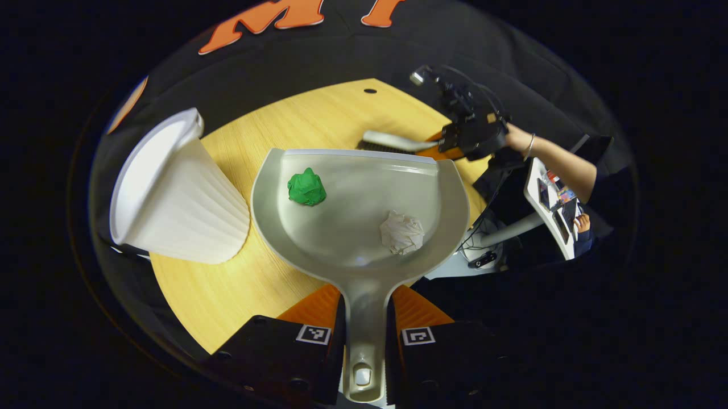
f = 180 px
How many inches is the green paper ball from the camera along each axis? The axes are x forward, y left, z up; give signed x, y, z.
(6.2, 2.0, 0.8)
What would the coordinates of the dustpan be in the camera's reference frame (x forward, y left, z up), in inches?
(6.8, 0.3, -0.1)
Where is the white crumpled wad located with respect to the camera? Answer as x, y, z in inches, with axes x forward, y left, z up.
(6.3, -1.4, -1.0)
